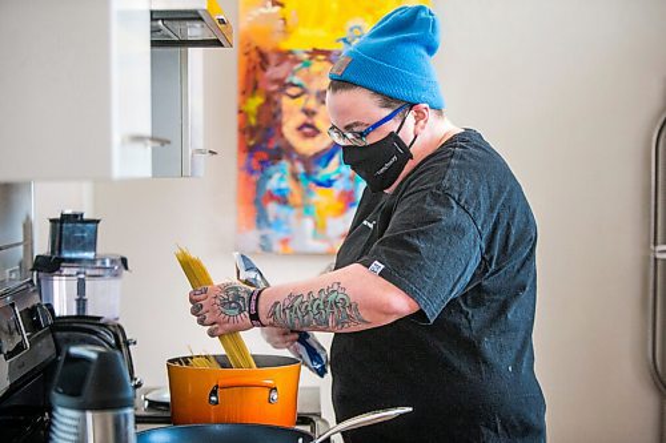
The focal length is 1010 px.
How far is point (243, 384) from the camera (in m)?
1.842
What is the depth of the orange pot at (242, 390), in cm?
185.8
